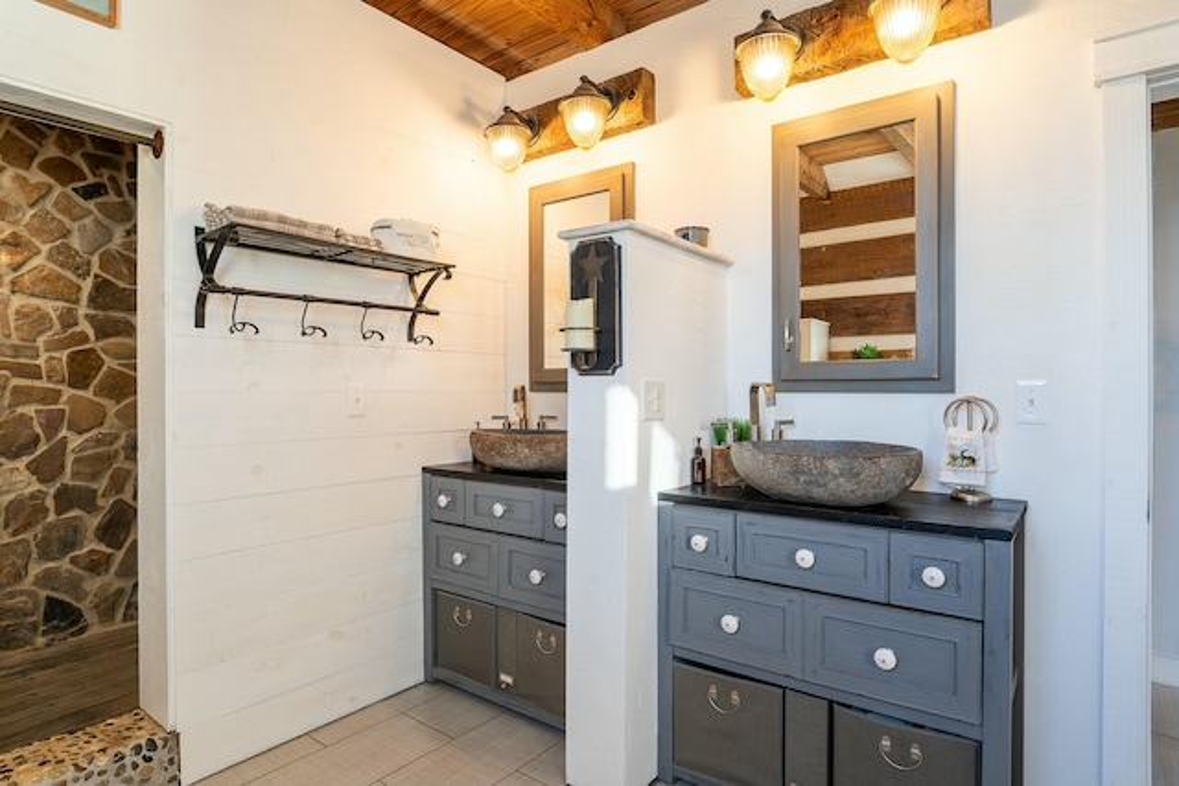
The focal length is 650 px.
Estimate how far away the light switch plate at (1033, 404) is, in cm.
185.2
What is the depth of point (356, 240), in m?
2.281
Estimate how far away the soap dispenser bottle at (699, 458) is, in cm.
214.6
